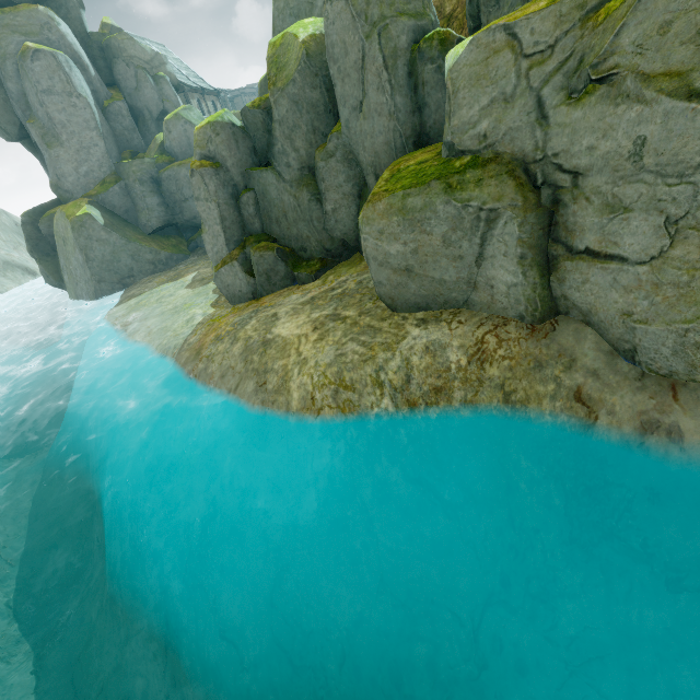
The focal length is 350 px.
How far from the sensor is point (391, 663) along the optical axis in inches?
245

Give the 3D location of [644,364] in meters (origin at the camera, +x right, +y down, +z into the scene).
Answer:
(4.31, 0.22, 5.11)

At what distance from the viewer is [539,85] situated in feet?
17.4

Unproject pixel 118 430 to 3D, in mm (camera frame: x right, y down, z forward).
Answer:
(-7554, 2625, 11430)

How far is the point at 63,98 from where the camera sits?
2250 centimetres

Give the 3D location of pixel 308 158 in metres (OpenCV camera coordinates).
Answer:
(-1.25, -5.87, 10.70)

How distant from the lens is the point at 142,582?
8.86m

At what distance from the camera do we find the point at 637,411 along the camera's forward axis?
517cm

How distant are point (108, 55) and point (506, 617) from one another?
39.9 m

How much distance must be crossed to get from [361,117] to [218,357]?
729 centimetres

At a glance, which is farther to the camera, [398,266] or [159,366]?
[159,366]

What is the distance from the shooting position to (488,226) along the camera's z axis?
20.6 feet

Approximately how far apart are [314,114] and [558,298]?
330 inches

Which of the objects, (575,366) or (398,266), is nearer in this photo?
(575,366)

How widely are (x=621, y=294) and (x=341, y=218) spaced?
7.77 meters

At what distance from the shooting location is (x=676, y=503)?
4773mm

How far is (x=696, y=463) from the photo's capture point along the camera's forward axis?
4.75 m

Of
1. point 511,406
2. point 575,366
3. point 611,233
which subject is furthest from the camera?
point 511,406

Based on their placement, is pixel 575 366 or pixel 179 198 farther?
pixel 179 198

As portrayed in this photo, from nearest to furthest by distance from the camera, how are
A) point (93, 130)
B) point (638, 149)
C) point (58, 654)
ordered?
point (638, 149) → point (58, 654) → point (93, 130)

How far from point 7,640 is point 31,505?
5453mm

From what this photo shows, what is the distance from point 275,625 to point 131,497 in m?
5.45

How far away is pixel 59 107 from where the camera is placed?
2247 centimetres
